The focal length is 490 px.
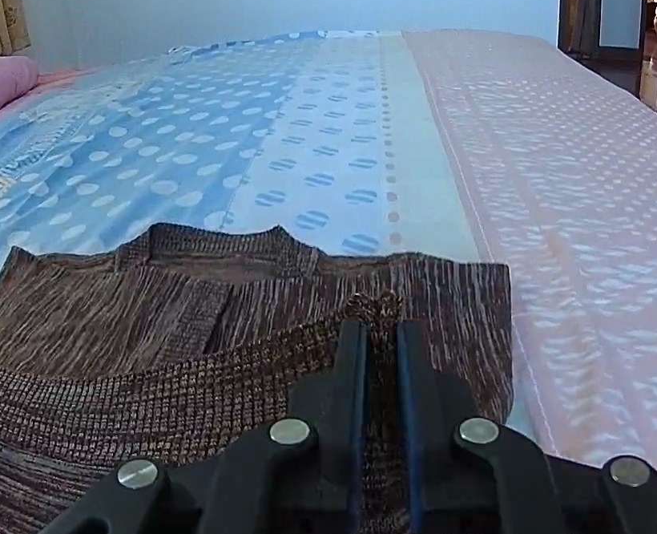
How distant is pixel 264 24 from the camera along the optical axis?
203.6 centimetres

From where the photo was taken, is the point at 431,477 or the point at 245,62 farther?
the point at 245,62

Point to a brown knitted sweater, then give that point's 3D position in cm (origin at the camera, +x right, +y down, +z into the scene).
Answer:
(114, 321), at (-15.6, 4.2, 33.6)

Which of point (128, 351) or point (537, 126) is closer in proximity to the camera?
point (128, 351)

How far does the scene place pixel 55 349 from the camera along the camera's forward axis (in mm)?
316

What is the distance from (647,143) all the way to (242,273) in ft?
1.684

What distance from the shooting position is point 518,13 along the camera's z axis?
6.323 ft

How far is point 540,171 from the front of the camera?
1.555 feet

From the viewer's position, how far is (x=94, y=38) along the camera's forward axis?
208.6cm

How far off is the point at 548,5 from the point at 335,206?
2.094m

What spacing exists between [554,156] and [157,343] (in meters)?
0.448

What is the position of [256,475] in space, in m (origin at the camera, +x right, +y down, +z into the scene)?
(-0.011, 0.032, 0.069)

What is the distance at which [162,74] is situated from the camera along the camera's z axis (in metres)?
1.057

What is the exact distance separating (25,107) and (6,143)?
311 millimetres

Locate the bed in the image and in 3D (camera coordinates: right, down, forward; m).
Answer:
[651, 216], at (0.293, -0.038, 0.378)

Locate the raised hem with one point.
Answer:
[50,417]

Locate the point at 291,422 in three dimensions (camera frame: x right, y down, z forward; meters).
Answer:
(-0.007, 0.027, 0.081)

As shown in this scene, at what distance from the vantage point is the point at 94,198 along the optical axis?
0.535 metres

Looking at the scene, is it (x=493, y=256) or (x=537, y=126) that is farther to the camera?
(x=537, y=126)

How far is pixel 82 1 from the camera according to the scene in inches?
77.79
